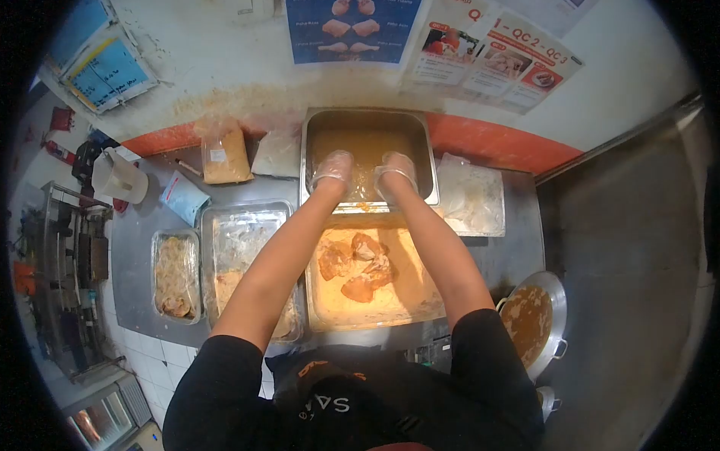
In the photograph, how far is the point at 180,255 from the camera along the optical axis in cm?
51.2

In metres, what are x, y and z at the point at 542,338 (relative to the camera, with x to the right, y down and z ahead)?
(0.783, 0.498, 0.688)

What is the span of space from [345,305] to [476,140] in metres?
0.70

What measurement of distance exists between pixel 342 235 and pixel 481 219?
0.60 m

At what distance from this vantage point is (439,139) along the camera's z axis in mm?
722

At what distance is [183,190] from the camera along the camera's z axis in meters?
0.54

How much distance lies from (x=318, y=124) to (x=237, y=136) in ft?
0.79

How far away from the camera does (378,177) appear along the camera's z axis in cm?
51.0

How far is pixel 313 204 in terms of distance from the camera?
1.401 feet

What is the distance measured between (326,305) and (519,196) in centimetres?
102.5

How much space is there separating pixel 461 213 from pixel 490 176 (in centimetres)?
20.3

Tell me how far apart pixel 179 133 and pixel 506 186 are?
1.34 metres

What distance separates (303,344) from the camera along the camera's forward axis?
1.840 feet

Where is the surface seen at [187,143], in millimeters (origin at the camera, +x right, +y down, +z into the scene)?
(-577, -266, 584)

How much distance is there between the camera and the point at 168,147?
1.878 ft

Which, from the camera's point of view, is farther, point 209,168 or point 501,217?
point 501,217

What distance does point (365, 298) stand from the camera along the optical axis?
576 mm

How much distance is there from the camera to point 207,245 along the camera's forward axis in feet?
1.86

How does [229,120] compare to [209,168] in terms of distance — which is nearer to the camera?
[229,120]

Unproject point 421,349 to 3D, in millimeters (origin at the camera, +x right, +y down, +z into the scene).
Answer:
(233, 479, 788)
